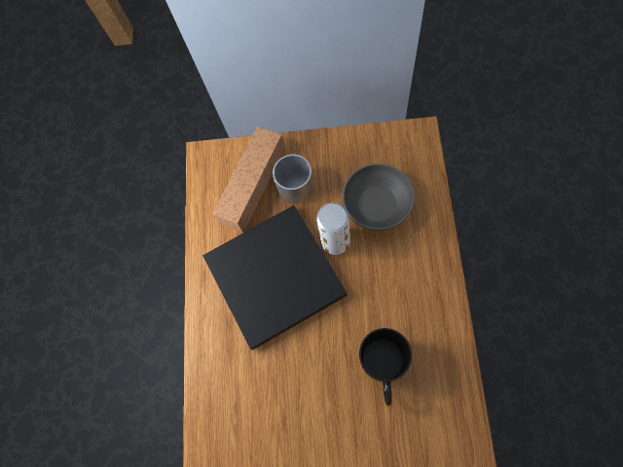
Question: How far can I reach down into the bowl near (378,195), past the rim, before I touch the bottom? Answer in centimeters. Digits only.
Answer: 4

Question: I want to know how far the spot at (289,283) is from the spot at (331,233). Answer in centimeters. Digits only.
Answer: 15

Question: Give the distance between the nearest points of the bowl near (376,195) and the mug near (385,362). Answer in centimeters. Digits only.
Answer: 18

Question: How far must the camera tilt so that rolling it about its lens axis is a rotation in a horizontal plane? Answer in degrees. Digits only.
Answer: 19

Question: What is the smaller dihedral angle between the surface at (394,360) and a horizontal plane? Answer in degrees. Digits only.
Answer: 0

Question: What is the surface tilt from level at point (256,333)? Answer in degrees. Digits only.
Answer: 0

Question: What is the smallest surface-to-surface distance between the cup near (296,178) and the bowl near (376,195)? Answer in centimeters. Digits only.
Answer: 6

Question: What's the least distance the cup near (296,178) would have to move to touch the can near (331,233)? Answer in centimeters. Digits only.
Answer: 7

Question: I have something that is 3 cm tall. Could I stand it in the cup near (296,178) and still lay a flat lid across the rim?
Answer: Yes.

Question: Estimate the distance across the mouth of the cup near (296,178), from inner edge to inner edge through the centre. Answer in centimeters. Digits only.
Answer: 7

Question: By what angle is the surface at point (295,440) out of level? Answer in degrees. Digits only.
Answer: 0

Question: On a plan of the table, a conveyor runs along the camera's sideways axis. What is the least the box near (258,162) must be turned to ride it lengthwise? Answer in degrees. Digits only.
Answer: 67

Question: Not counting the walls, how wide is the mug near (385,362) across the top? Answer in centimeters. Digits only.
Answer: 8

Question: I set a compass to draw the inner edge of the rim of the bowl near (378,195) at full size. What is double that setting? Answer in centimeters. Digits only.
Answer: 12

